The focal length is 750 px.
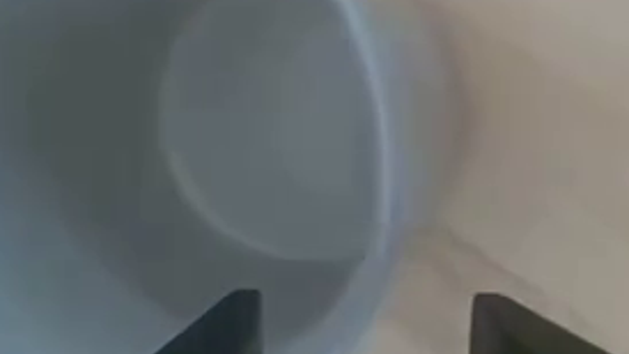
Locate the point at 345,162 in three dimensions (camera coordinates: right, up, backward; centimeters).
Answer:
(0.9, 0.4, -21.0)

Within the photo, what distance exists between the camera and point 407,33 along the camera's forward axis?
197mm

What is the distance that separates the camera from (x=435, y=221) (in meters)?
0.204

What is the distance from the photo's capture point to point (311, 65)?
20.9 centimetres

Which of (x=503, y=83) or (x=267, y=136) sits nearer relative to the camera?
(x=503, y=83)

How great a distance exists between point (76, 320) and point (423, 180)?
0.094 metres

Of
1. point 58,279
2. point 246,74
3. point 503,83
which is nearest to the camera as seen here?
point 58,279

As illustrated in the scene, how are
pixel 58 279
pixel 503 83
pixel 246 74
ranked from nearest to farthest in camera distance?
pixel 58 279 → pixel 503 83 → pixel 246 74

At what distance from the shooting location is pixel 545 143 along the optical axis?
0.190 metres

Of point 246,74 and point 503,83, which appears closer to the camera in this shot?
point 503,83

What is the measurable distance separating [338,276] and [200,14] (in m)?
0.083

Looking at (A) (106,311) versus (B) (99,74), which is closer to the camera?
(A) (106,311)

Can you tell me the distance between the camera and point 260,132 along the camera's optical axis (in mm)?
217

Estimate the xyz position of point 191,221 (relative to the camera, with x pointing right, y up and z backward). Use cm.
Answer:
(-3.6, -1.3, -21.8)

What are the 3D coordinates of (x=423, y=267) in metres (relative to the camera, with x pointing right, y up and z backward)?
(0.030, -0.025, -0.208)

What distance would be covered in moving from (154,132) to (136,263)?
0.046 m

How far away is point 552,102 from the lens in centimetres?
18.8

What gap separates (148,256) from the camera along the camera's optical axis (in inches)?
7.71

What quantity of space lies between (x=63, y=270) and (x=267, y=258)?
0.063 metres

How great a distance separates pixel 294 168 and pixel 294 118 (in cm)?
1.4

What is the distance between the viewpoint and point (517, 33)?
18.8 centimetres

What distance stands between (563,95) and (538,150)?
0.015m

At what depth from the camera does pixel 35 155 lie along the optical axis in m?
0.179
